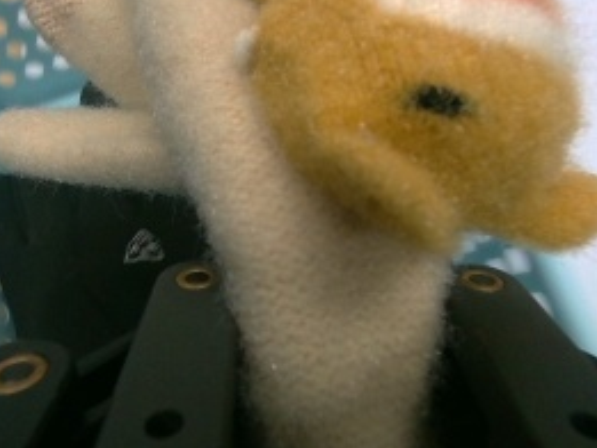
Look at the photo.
depth of the plush toy seen at column 332, row 206: 7.0 cm
real distance the plush toy seen at column 332, row 206 to the surface at column 97, row 325: 15.2 cm
straight-line distance the surface at column 58, row 254 to the surface at column 396, row 419: 17.0 cm
